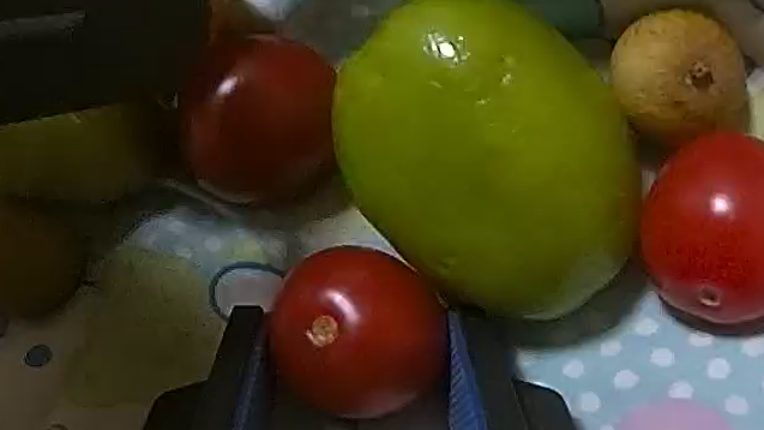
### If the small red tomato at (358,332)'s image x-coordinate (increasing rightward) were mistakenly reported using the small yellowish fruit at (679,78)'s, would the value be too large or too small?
too large

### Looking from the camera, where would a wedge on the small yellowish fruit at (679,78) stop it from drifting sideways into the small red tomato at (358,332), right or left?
left

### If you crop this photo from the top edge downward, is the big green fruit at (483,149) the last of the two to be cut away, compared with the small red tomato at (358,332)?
no

